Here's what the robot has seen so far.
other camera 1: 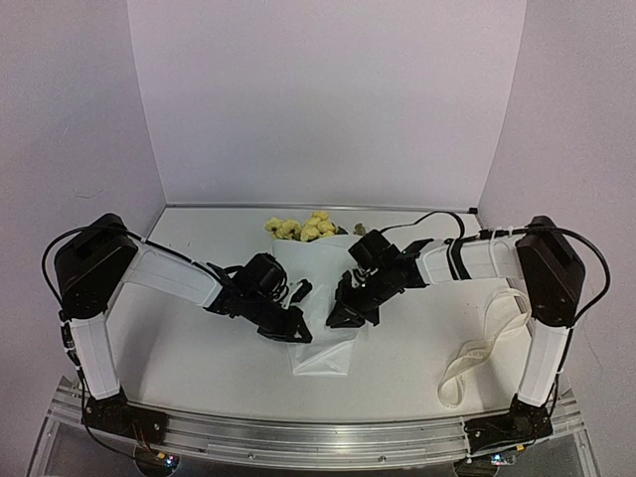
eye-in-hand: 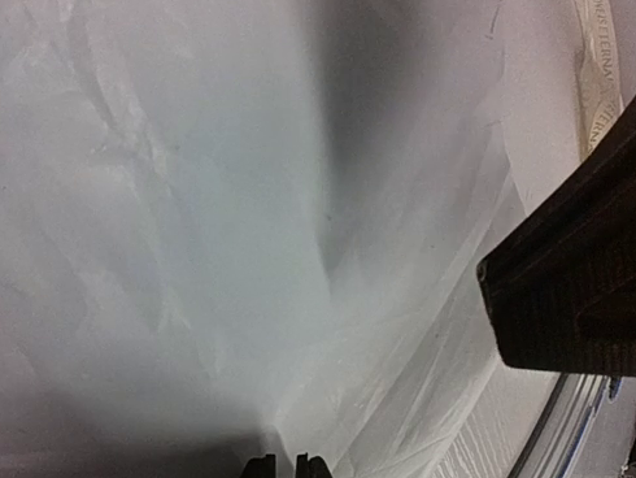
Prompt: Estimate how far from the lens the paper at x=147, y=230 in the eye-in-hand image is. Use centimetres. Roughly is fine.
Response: 9

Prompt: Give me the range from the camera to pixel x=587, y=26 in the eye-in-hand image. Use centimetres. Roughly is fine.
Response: 35

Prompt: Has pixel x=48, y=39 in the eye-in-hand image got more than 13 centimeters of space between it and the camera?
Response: No.

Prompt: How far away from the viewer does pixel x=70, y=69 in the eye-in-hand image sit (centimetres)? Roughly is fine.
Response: 8

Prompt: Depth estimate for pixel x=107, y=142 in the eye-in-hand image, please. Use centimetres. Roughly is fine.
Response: 8

